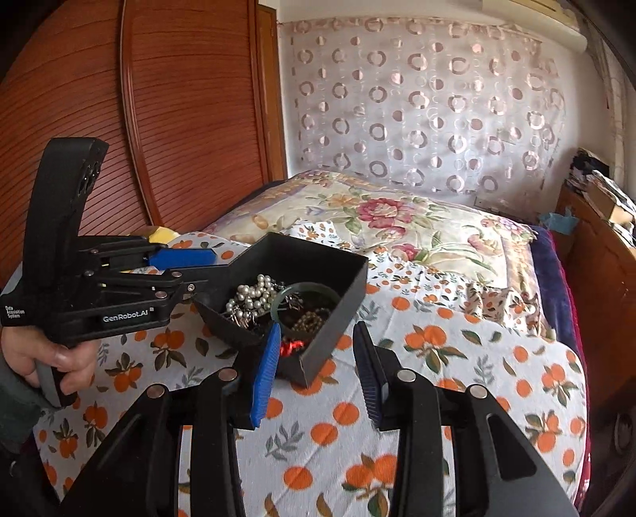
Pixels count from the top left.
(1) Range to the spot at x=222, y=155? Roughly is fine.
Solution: Around 101cm.
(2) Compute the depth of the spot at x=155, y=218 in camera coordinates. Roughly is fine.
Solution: The spot at x=155, y=218 sits about 79cm away.
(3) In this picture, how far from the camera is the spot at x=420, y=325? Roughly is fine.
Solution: 24cm, roughly.
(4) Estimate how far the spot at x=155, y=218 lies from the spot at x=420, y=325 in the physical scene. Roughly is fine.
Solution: Approximately 96cm.
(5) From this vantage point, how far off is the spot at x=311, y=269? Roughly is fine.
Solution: The spot at x=311, y=269 sits about 28cm away.
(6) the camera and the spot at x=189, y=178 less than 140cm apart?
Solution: Yes.
